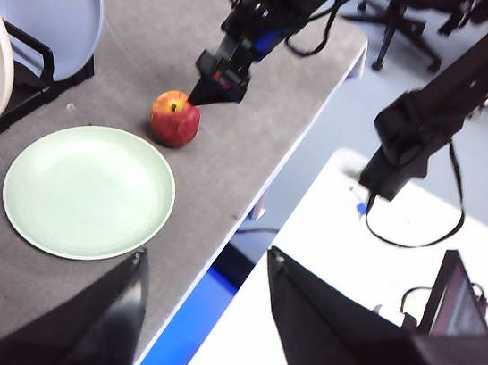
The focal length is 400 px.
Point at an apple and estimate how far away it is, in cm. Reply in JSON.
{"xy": [175, 120], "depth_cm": 54.8}
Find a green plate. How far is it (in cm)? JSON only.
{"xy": [89, 189], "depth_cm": 51.2}
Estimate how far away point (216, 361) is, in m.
0.43
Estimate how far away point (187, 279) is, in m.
0.47
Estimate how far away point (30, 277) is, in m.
0.44
